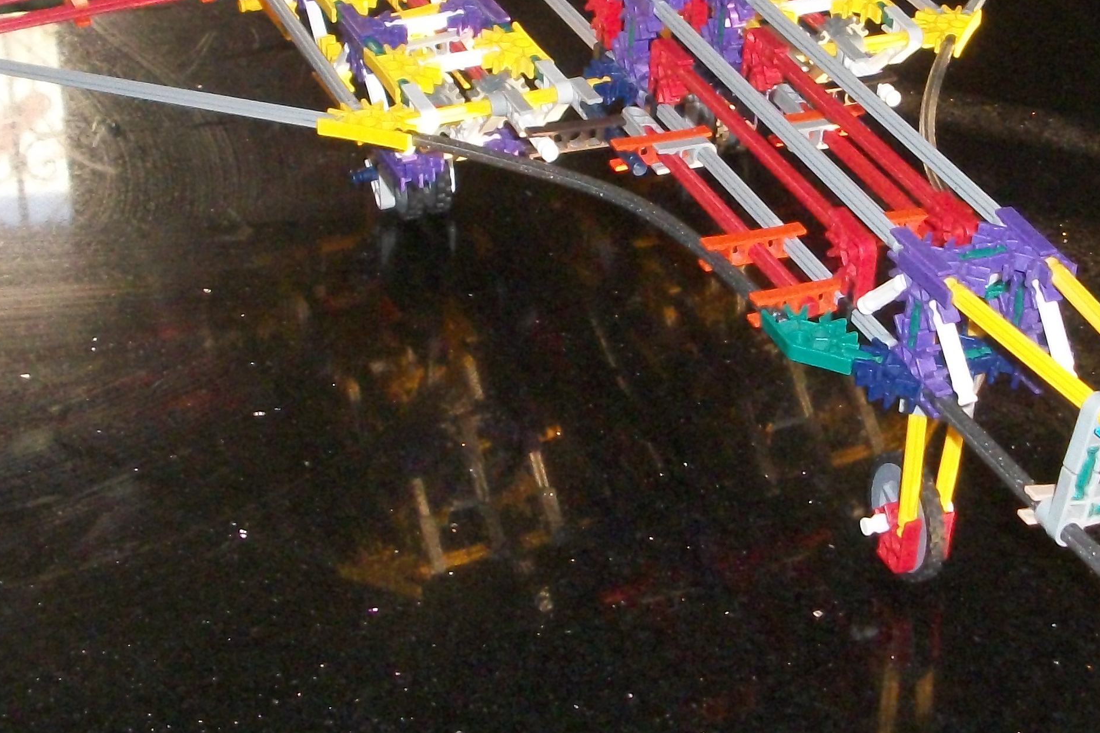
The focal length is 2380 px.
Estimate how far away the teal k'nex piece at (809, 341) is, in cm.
73.7
